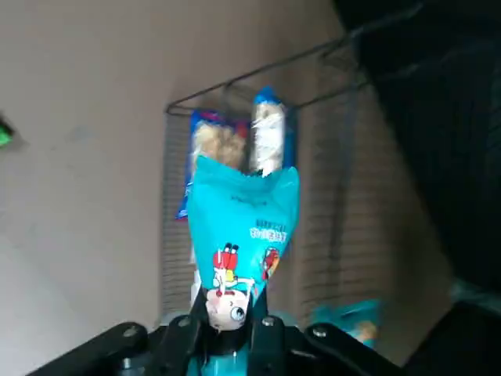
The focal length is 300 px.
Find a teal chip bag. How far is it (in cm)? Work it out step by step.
Position in the image: (243, 217)
Edges: (227, 330), (247, 175)
Size in the image = √((247 − 227)² + (330 − 175)²) = 156 px
Actual size ≈ 7.1 cm
Depth = focal length × actual size / size in the image = 300 × 7.1 / 156 = 13.7 cm
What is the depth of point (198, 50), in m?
0.564
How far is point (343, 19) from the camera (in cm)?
68.0
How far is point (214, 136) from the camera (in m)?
0.541
